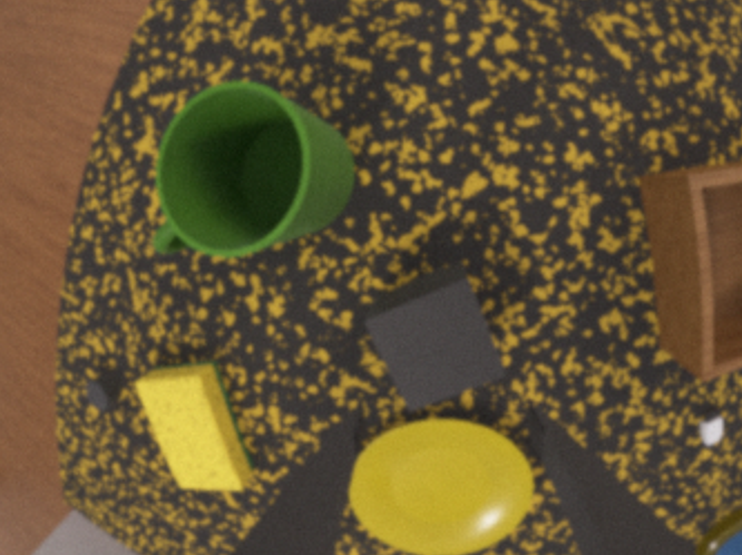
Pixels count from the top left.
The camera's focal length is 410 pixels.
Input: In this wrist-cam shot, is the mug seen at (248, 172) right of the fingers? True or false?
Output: false
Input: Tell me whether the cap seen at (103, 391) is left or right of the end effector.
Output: left
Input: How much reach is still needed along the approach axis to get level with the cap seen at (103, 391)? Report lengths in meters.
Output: about 0.112 meters
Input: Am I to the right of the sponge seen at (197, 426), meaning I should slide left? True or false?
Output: true
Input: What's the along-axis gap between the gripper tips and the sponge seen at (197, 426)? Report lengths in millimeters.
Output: about 102 millimeters
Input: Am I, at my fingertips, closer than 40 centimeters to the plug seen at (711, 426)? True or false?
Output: true
